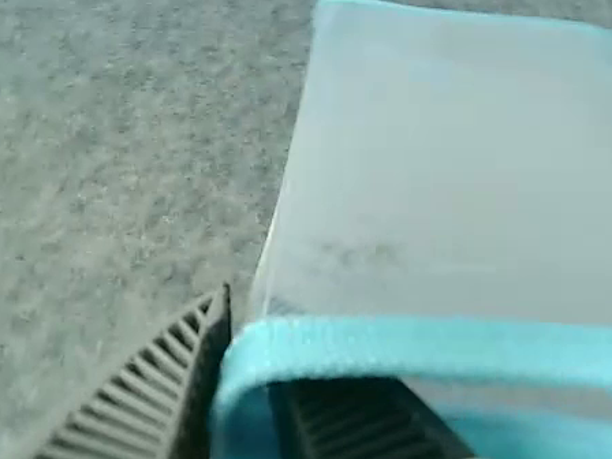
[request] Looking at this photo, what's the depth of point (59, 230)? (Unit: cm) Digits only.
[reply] 21.5
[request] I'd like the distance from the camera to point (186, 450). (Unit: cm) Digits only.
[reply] 8.9
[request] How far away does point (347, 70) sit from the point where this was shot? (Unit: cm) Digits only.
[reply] 22.9
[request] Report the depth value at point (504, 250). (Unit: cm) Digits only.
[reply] 19.5
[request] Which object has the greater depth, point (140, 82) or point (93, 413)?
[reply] point (140, 82)
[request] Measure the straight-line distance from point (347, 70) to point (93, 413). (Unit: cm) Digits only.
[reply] 17.0
